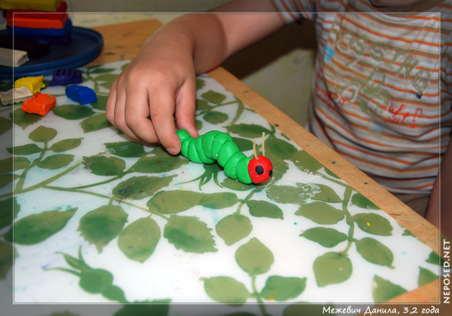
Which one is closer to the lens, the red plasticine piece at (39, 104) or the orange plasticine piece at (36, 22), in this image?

the red plasticine piece

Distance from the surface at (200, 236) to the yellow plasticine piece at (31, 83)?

0.287 m

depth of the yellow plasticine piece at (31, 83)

0.512 m

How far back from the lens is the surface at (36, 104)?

0.476 m

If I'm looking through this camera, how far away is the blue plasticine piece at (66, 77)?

0.531 m

